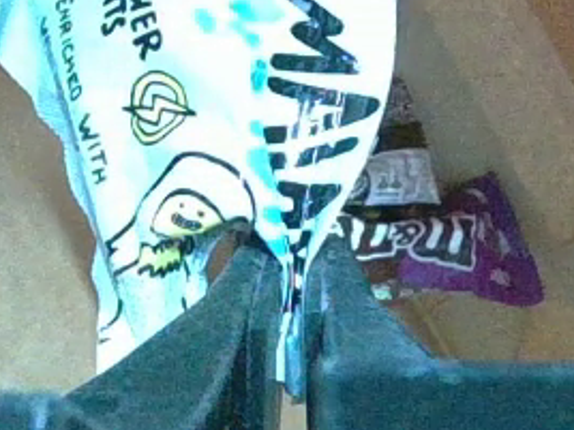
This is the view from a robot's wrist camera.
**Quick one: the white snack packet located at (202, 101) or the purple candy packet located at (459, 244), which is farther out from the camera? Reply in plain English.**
For the purple candy packet located at (459, 244) versus the white snack packet located at (202, 101), the deeper object is the purple candy packet.

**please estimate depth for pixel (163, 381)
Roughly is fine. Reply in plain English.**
The photo places pixel (163, 381) at a depth of 85mm.

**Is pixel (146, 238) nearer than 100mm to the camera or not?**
no

